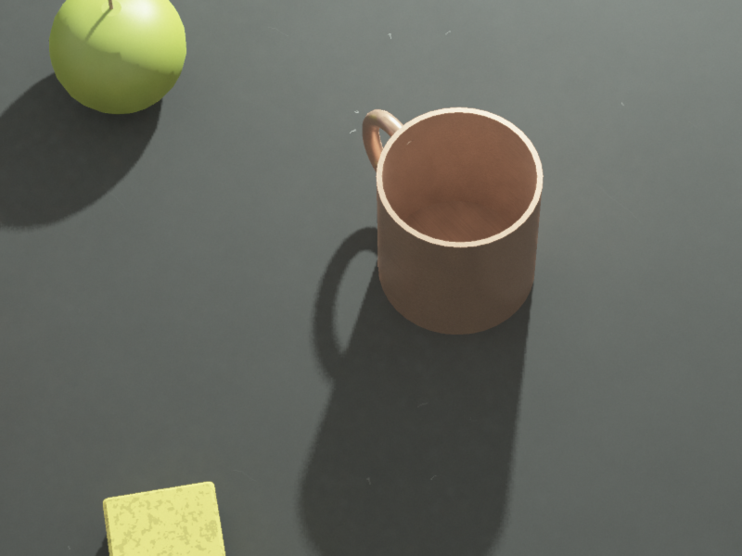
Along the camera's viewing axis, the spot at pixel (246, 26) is one hundred fifty-two centimetres out.
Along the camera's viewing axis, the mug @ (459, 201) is one hundred forty-five centimetres out.
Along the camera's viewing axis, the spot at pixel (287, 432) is one hundred thirty-eight centimetres out.
